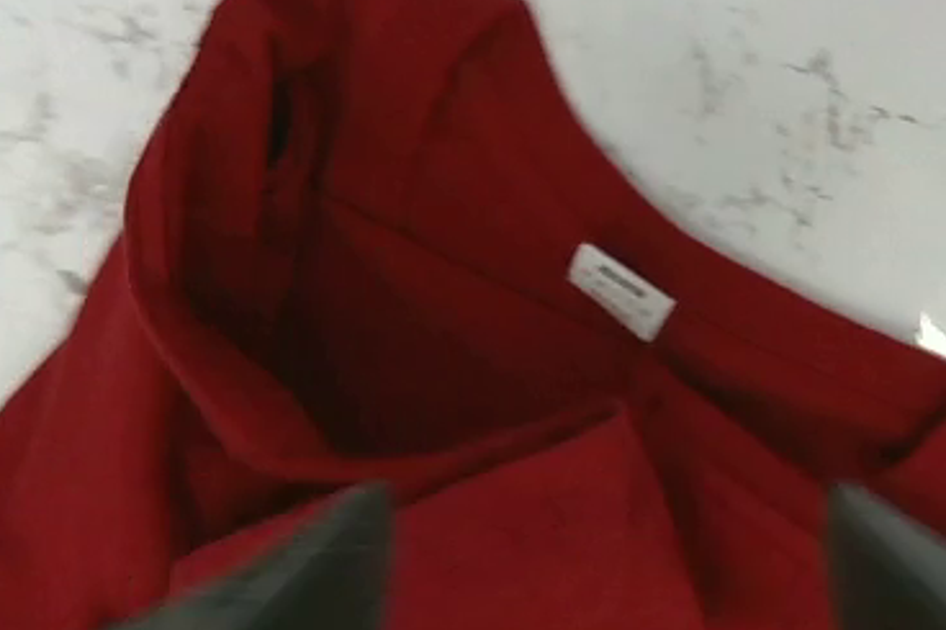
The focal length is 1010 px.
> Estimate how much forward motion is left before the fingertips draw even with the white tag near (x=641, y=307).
It's 9.5 centimetres.
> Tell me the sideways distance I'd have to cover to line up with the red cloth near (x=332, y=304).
It's 7.4 centimetres to the left.
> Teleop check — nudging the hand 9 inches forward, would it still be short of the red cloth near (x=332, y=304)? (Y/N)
N.
